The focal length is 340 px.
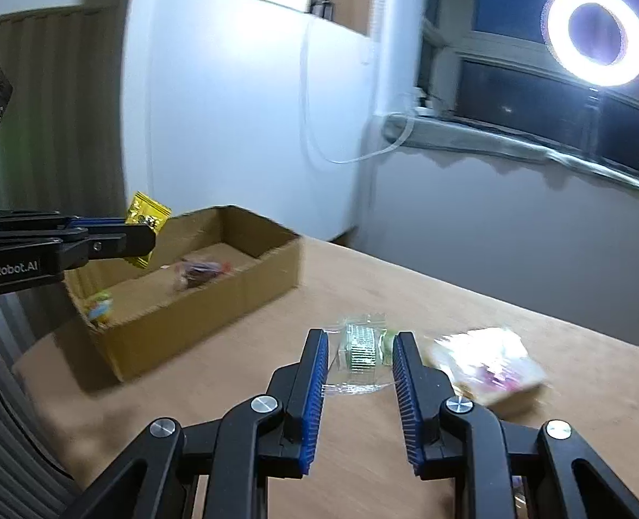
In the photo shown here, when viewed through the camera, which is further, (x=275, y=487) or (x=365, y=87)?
(x=365, y=87)

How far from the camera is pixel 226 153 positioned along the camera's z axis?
489 mm

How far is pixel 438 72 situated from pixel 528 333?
136.0 centimetres

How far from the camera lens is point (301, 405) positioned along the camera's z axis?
7.8 cm

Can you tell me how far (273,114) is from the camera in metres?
0.542

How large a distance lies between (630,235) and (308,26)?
0.855 meters

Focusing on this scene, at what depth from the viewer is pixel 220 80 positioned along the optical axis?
42.2cm

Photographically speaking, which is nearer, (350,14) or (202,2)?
(202,2)

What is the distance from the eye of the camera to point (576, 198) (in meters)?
0.599

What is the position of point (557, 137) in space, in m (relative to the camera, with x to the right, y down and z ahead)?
(1.044, -0.549, 1.139)

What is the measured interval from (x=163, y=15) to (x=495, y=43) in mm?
1433

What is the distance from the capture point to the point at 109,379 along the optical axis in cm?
24.8

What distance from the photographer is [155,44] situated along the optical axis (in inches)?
12.22

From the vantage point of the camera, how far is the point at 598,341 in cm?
31.0

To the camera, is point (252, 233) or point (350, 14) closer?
point (252, 233)

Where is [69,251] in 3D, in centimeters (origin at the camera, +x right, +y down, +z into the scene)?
(-11.4, -0.3, 12.0)

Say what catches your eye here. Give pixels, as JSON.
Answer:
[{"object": "clear packet", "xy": [363, 348]}]

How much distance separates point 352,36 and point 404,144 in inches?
12.11
